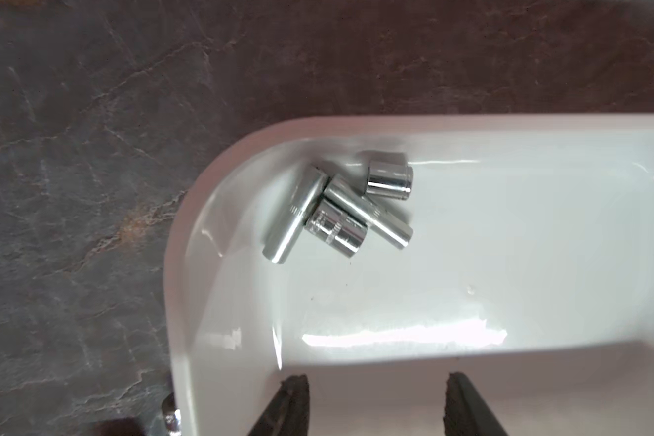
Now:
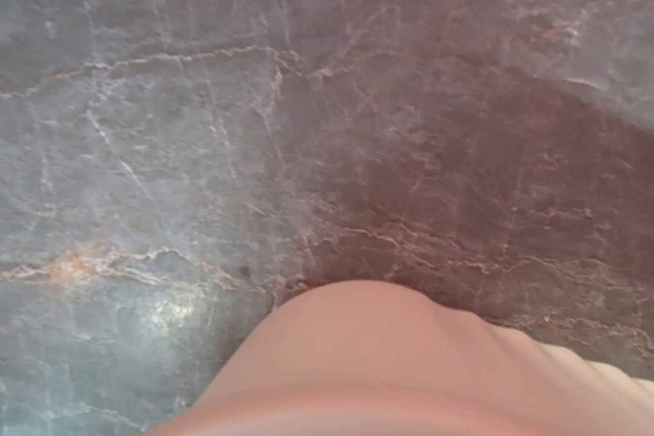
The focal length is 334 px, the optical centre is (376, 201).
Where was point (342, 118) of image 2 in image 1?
[253, 65]
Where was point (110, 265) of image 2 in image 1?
[153, 216]
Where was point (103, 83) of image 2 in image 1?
[107, 105]
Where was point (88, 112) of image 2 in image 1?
[105, 127]
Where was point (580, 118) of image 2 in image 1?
[392, 3]
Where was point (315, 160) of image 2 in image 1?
[248, 98]
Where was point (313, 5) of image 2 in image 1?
[209, 5]
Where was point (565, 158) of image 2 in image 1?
[395, 31]
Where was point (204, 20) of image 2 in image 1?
[150, 42]
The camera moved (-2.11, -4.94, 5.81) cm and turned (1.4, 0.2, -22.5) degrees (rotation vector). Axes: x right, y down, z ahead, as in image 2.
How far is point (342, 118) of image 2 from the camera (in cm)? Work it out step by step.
Same point in image 1: (253, 65)
Lens distortion: small, but non-square pixels can throw off triangulation
Depth ~ 9.6 cm
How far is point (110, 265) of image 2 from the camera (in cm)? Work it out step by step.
Same point in image 1: (153, 216)
Lens distortion: small
With the camera's turn undone = (153, 216) rotated by (-1.4, -0.2, 22.5) degrees = (161, 137)
Disparity in y = 137 - 265 = -128 px
Pixels from centre = 137 - 201 = -64 px
Depth = (focal length * move down - pixels from centre * move ahead) / disparity = (334 * (-4.94) - (-64) * 5.81) / (-128) = (-1649.96 - (-371.84)) / (-128) = -1278.12 / (-128) = 10.0 cm
